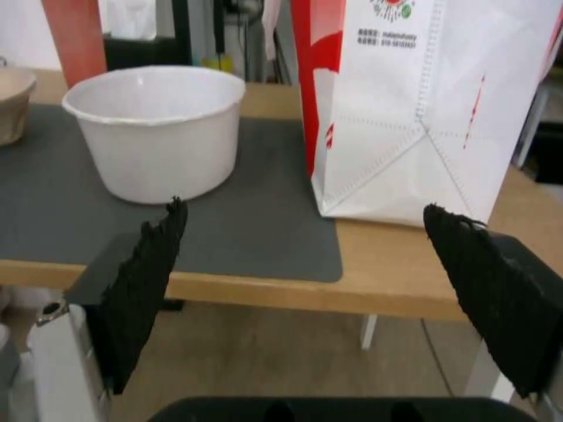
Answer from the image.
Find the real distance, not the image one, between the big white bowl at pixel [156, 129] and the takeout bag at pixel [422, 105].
approx. 291 millimeters
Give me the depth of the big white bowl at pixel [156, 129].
approx. 310 millimeters
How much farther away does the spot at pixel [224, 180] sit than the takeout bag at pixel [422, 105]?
approx. 109 millimeters
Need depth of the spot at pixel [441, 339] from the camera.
approx. 1277 millimeters
